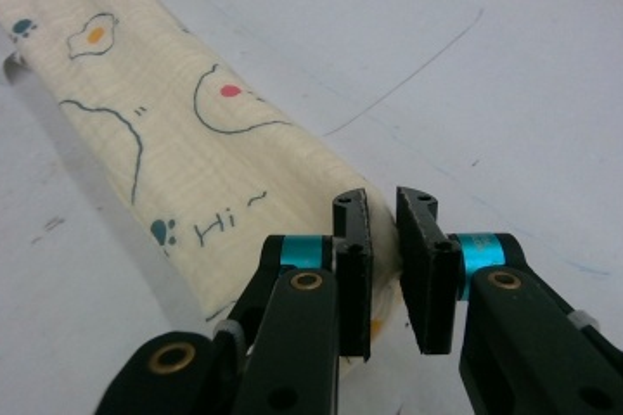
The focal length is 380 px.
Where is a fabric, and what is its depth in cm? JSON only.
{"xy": [224, 177], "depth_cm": 12.9}
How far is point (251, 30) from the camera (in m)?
0.208
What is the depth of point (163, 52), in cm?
17.6
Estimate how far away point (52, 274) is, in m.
0.150
